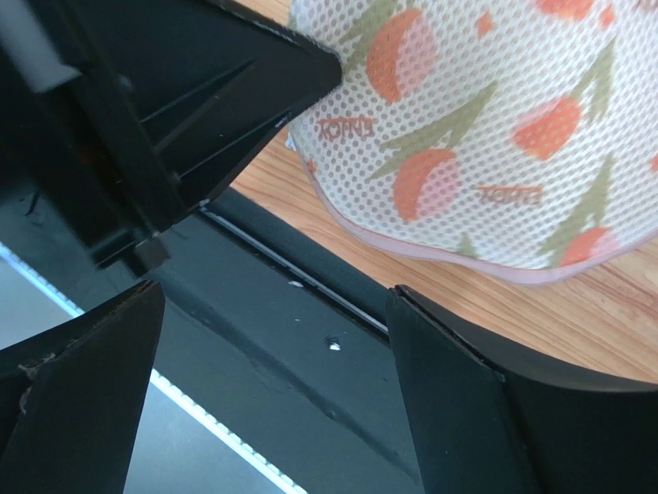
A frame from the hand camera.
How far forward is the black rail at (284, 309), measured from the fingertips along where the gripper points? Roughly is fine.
Estimated 6 centimetres.

